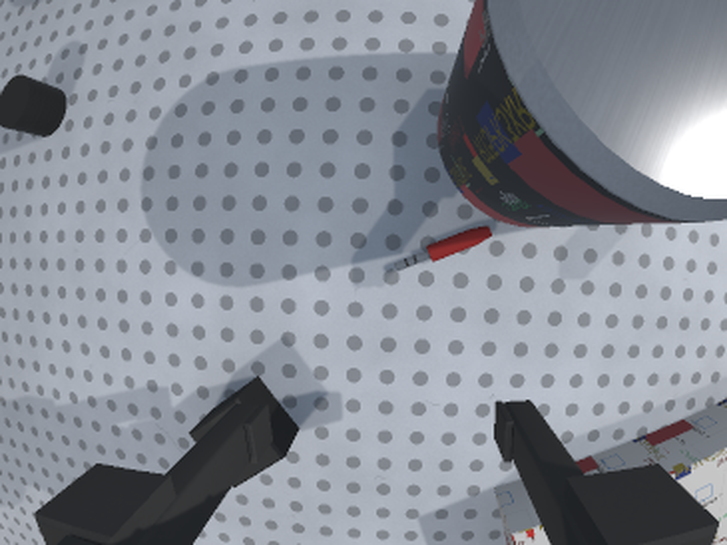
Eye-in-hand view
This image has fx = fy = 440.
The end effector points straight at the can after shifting 1.7 inches right and 3.1 inches up.
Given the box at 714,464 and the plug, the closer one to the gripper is the plug.
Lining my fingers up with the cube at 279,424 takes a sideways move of 1.7 inches left.
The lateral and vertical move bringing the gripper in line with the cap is 6.4 inches left and 4.7 inches up.
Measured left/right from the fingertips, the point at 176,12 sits 3.9 inches left.
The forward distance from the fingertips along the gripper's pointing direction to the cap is 1.1 inches.
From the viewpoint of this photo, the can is 2.3 inches away.
